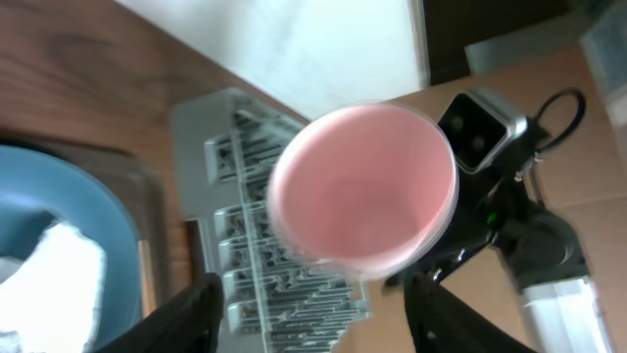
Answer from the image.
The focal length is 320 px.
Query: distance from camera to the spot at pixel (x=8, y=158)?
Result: About 22.9 centimeters.
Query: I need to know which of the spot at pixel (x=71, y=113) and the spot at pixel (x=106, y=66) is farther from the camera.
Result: The spot at pixel (x=106, y=66).
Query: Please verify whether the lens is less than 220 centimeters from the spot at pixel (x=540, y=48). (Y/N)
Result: Y.
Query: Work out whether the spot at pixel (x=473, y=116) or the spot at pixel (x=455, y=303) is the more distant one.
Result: The spot at pixel (x=473, y=116).
